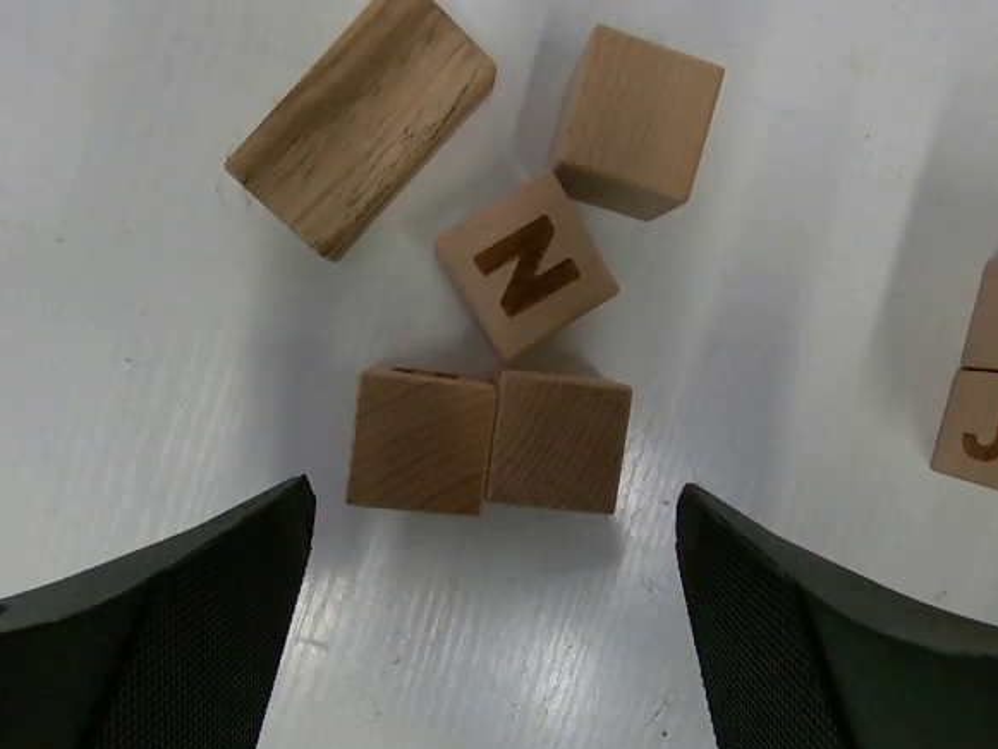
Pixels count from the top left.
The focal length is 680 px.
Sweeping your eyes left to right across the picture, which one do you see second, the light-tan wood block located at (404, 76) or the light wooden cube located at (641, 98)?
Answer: The light wooden cube.
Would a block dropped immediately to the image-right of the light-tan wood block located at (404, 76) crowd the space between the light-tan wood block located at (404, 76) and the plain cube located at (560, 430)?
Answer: Yes.
